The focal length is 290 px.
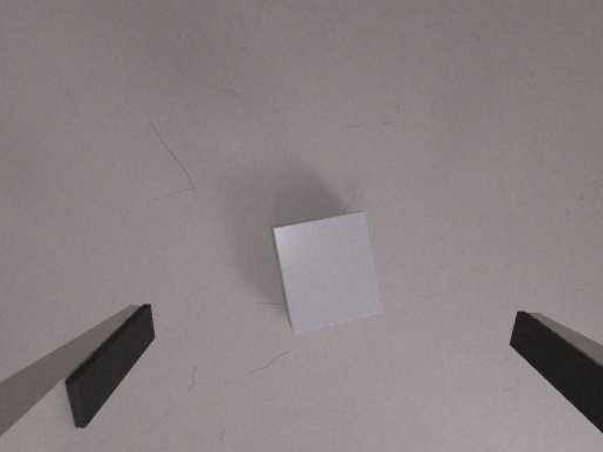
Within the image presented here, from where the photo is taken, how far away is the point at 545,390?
16.3cm

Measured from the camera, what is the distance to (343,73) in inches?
5.53

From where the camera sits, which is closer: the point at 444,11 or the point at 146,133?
the point at 146,133

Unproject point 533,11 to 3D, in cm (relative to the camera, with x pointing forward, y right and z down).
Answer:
(15.8, 12.7, -11.7)

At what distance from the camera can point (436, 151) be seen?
149 mm

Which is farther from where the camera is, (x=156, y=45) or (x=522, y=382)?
(x=522, y=382)

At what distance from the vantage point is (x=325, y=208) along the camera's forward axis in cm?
14.0

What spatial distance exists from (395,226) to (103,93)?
0.145 meters

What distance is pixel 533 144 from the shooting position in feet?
0.523

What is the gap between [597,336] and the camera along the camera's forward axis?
16.9 cm

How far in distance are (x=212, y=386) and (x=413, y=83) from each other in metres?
0.176

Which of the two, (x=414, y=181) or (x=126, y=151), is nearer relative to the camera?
(x=126, y=151)

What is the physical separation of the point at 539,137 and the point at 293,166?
139mm

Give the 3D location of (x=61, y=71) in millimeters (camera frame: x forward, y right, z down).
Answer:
(120, -99, -64)

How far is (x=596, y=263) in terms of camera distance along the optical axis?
0.168m

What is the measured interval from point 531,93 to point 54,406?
0.228 meters

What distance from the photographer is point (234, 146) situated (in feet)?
0.433
